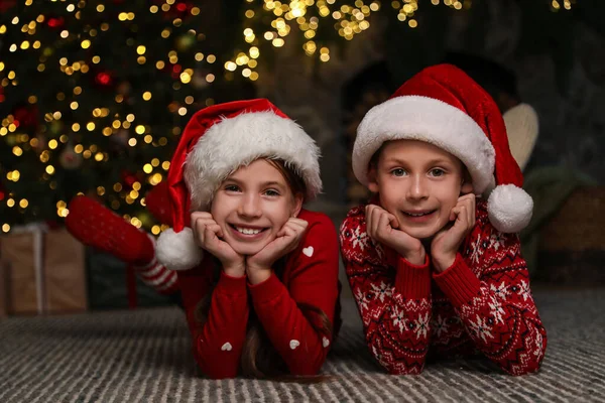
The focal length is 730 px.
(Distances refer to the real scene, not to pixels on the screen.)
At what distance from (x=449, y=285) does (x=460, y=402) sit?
18 centimetres

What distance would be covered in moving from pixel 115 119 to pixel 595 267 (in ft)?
6.17

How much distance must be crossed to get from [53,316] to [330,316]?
1.49 m

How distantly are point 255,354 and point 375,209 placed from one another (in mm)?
286

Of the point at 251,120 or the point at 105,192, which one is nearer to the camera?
the point at 251,120

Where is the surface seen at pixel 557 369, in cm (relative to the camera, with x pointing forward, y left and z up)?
(107, -38, -25)

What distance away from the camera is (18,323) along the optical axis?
2113 millimetres

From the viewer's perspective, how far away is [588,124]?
3801 millimetres

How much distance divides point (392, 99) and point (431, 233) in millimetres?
215

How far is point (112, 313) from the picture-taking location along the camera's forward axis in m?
2.35

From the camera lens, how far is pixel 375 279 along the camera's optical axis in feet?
3.61

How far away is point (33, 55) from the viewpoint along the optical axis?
2328 mm

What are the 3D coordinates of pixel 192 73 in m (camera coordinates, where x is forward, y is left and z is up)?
(2.57, 0.39, 0.46)

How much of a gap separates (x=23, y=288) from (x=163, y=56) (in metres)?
0.93

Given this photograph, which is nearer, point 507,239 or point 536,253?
point 507,239

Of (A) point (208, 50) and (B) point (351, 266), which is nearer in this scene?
(B) point (351, 266)

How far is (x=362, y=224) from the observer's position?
113 cm

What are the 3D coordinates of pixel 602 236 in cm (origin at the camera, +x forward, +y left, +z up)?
(278, -115, -13)

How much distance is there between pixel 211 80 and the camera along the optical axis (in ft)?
8.81

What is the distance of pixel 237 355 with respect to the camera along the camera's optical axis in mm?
1070

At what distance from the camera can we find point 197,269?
3.81ft
